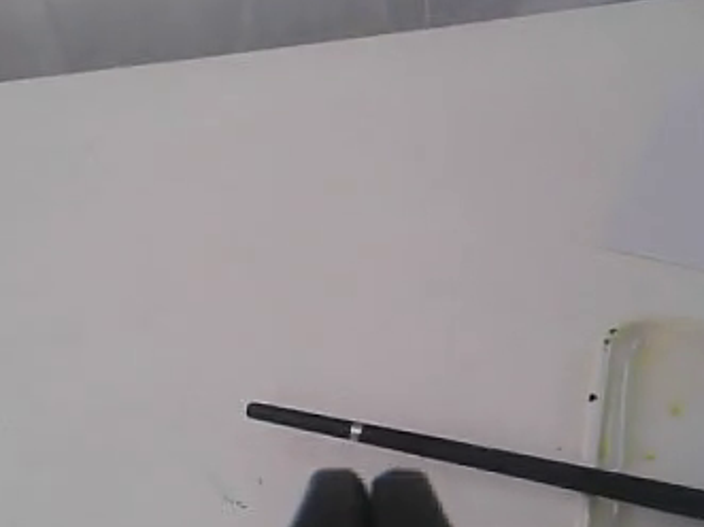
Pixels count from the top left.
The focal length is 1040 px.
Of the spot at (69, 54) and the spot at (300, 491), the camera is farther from the spot at (69, 54).
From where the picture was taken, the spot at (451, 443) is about 49.5cm away.
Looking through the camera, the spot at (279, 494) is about 50.5cm away.
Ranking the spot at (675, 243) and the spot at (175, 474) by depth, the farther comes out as the spot at (675, 243).
